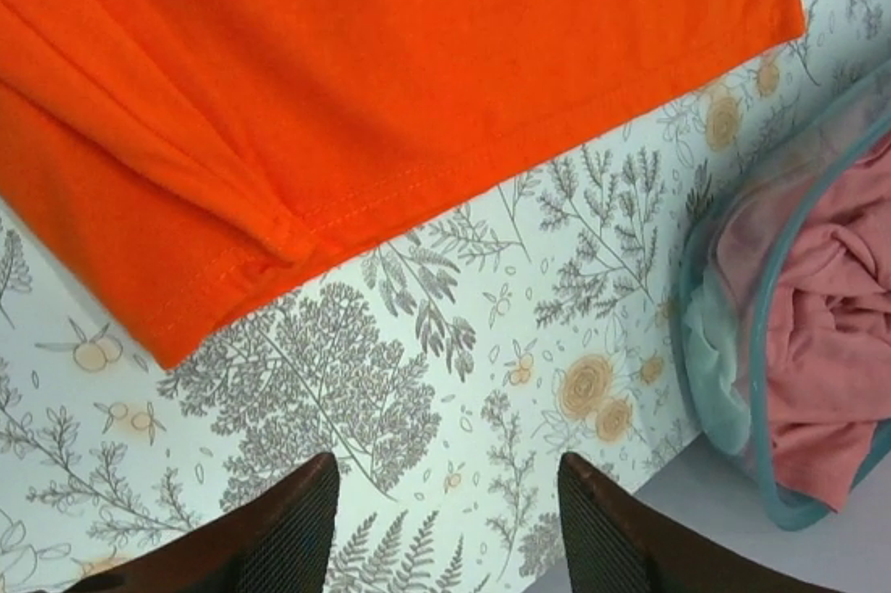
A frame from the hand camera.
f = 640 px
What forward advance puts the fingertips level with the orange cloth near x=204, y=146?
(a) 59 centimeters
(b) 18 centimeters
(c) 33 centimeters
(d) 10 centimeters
(d) 10 centimeters
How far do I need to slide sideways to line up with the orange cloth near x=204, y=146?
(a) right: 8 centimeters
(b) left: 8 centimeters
(b) left: 8 centimeters
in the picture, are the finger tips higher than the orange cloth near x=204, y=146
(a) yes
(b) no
(b) no
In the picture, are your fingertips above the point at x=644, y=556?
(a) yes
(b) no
(a) yes
